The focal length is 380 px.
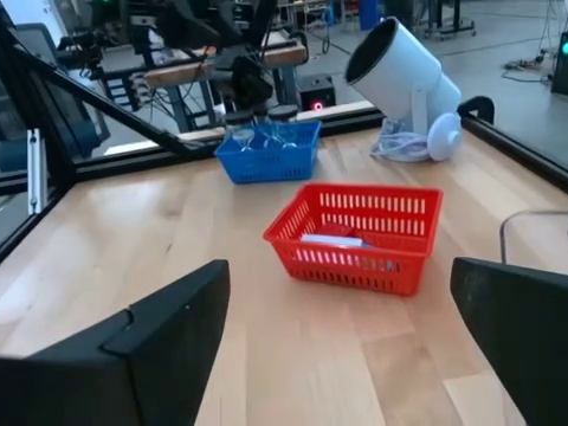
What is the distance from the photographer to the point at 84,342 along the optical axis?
6.4cm

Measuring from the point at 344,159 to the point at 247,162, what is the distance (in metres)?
0.16

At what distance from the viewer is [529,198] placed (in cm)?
43.4

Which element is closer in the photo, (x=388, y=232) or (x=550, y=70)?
(x=388, y=232)

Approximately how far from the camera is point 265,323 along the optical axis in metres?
0.35

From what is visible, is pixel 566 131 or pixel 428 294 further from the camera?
pixel 566 131

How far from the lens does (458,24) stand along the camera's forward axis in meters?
5.07

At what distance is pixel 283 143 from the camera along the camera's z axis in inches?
23.17

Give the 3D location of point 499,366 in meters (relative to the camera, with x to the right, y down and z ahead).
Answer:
(0.049, 0.035, 0.084)

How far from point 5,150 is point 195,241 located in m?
2.16

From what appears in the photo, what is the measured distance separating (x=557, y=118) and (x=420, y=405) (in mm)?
3214

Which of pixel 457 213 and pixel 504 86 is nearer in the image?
pixel 457 213

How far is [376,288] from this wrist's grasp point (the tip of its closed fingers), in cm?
25.6

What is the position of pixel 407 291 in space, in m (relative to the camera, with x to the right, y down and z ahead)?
(0.110, 0.070, 0.336)

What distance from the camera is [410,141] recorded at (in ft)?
1.78

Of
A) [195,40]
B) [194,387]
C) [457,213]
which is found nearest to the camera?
[194,387]

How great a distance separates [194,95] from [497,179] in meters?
1.87

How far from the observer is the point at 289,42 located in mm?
1904

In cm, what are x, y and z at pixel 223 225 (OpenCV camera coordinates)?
(-7.8, 1.6, 50.8)

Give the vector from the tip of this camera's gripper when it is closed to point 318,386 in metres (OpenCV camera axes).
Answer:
(0.008, 0.110, 0.174)

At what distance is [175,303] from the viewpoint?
0.08m

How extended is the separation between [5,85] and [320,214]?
22.15 inches

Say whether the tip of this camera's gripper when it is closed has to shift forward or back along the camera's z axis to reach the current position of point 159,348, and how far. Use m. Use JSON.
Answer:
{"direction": "back", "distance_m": 0.039}

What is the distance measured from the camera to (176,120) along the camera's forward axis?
207.0cm

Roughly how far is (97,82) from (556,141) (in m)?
2.75

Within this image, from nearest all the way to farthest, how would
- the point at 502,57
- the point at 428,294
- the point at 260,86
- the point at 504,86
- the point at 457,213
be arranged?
the point at 428,294
the point at 457,213
the point at 260,86
the point at 504,86
the point at 502,57

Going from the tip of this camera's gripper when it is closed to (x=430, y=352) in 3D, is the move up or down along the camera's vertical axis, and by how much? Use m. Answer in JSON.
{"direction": "down", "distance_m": 0.089}
